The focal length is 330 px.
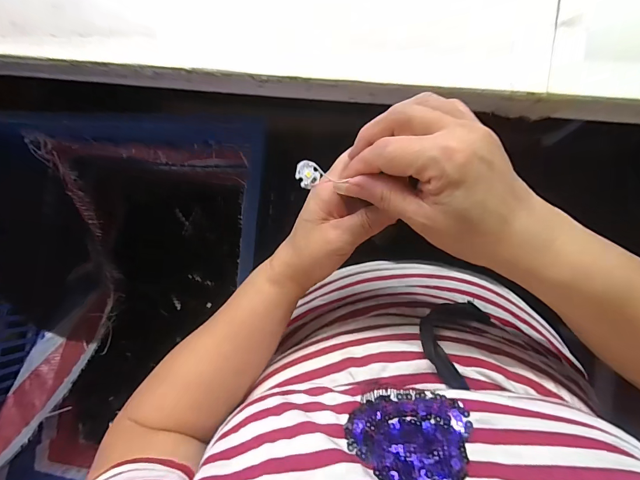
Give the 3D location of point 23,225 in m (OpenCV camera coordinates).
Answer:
(-0.661, -0.032, 0.732)

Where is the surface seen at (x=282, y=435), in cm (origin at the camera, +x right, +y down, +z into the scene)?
(-2.2, 11.5, 19.3)

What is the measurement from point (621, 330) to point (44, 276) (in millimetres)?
1027

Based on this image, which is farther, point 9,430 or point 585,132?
point 585,132

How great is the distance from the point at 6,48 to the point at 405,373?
44.5 centimetres

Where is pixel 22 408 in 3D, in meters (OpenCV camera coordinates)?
(-0.655, 0.371, 0.724)

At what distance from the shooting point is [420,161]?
0.175 metres

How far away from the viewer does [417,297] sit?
320 millimetres

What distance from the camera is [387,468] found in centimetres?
18.1

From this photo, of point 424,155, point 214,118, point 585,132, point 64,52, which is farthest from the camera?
point 585,132

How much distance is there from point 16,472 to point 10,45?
94.4 centimetres

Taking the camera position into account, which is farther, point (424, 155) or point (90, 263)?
point (90, 263)

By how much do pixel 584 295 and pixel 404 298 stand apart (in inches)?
5.88

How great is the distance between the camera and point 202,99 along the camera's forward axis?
0.538 m

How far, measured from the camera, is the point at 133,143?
2.024ft

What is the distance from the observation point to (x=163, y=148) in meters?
0.619

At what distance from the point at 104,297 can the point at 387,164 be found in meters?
0.835

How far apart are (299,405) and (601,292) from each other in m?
0.192

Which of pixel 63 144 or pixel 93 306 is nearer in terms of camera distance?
pixel 63 144

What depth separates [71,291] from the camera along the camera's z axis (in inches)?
32.84

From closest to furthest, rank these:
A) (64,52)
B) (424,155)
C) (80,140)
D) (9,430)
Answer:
(424,155) → (64,52) → (80,140) → (9,430)

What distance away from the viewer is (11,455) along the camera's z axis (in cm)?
69.2

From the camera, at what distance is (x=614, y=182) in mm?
776
